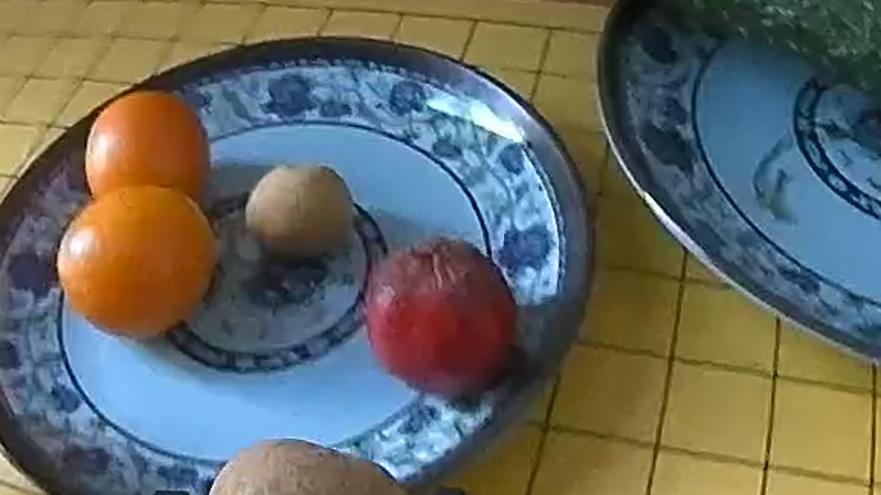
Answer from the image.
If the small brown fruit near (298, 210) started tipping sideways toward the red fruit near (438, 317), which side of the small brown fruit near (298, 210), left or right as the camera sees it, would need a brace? right
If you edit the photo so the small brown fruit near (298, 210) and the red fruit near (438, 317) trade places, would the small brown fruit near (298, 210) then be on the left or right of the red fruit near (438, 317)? right
